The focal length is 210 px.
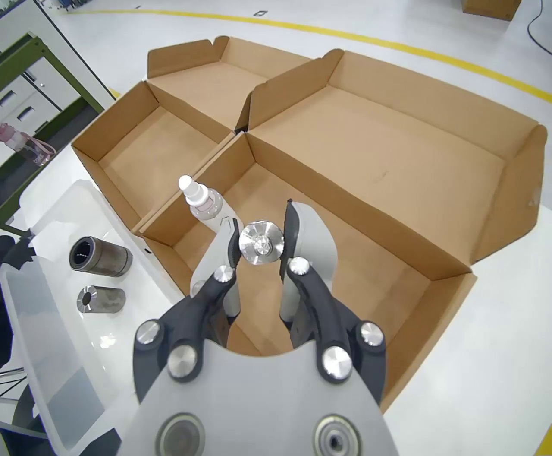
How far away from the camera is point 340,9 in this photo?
5.505 feet

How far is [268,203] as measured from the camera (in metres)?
0.326

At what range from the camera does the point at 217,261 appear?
97 millimetres

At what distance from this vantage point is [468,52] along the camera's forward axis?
116.8 cm

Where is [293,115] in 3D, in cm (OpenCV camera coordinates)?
(3.8, -16.2, 32.0)

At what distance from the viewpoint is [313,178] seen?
0.269 meters

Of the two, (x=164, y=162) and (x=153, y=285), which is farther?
(x=164, y=162)

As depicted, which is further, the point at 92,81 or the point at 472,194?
the point at 92,81

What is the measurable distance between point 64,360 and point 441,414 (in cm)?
52.3

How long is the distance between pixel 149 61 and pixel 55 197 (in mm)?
382

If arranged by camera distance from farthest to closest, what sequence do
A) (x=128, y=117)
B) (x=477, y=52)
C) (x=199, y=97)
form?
(x=477, y=52) > (x=128, y=117) > (x=199, y=97)

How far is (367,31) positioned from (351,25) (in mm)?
164

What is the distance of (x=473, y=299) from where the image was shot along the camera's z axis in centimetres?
22.1

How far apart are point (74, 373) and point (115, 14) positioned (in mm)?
5099

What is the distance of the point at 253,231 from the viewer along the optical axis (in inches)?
4.35

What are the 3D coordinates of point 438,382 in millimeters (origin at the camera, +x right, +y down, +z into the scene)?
(181, 175, 199)

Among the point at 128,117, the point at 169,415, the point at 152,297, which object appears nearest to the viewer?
the point at 169,415

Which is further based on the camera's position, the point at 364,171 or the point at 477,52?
the point at 477,52

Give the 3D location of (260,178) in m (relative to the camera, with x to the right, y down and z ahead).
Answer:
(-0.016, -0.067, 0.347)

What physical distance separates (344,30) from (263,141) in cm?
195.3

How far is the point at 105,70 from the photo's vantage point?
216.6cm

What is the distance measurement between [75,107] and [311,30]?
1775 millimetres

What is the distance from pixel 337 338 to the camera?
6.3cm
